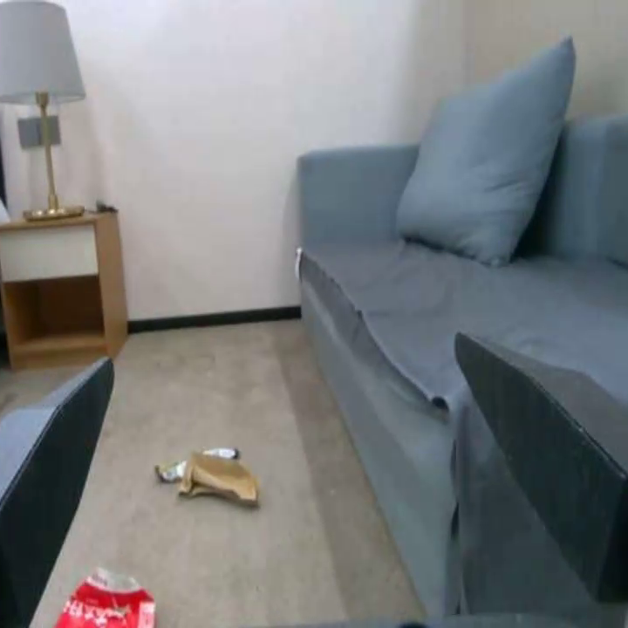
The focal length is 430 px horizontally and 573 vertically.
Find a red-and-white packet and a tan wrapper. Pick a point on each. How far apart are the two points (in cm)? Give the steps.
Red-and-white packet: at (106, 602), depth ~ 67.5 cm
Tan wrapper: at (219, 479), depth ~ 93.1 cm
Gap in the image plane ~ 17.5 cm
Depth gap = 93.1 - 67.5 = 25.6 cm
Total distance = sqrt(gap in the image plane**2 + depth gap**2) = sqrt(17.5**2 + 25.6**2) = 31.0 cm
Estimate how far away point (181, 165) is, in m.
1.916
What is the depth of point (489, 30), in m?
1.712
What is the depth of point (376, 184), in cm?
178.2
